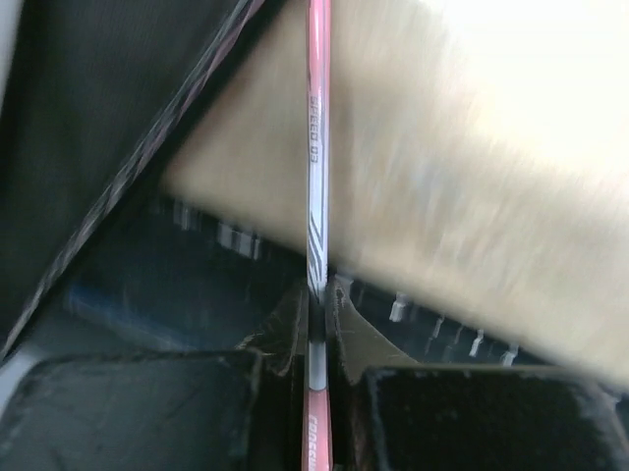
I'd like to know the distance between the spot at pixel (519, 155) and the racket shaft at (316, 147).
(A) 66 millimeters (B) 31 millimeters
(A)

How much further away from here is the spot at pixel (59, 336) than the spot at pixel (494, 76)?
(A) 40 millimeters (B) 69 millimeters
(B)

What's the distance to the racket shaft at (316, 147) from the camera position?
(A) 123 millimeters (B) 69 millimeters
(A)

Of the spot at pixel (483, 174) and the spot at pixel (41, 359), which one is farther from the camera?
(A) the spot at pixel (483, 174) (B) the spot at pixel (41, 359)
(B)

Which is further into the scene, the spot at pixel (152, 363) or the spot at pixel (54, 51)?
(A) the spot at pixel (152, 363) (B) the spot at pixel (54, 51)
(B)

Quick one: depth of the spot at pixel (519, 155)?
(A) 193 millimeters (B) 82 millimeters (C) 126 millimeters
(C)

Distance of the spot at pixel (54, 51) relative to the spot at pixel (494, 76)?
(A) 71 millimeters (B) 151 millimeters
(B)

